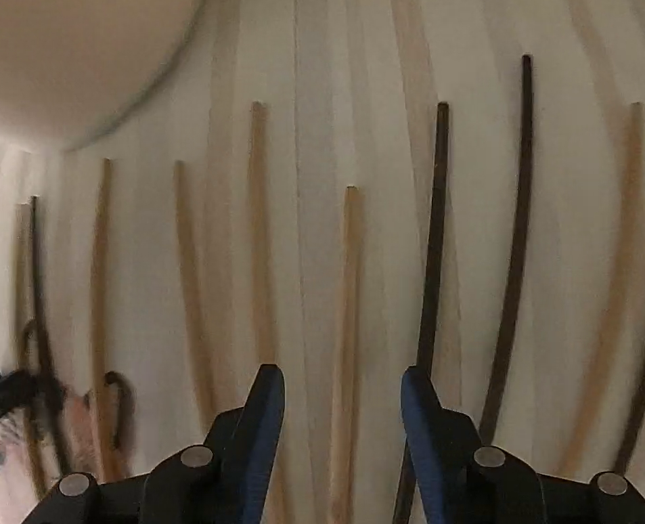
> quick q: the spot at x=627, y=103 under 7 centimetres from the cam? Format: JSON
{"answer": false}
